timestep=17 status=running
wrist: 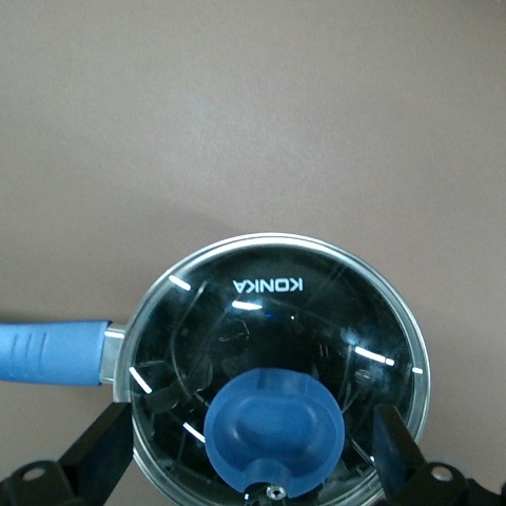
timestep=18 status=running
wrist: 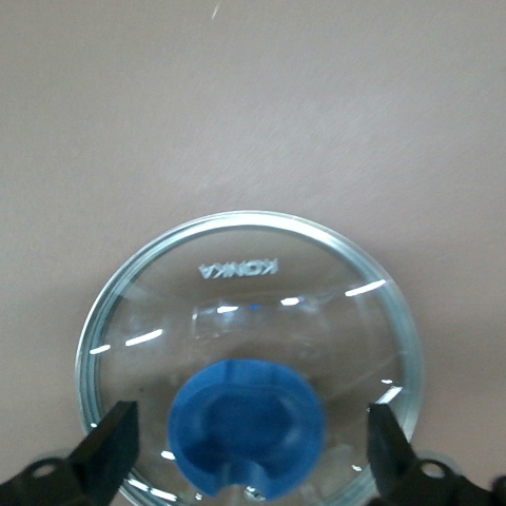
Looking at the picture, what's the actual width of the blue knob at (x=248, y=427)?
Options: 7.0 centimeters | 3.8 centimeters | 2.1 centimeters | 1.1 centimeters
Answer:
7.0 centimeters
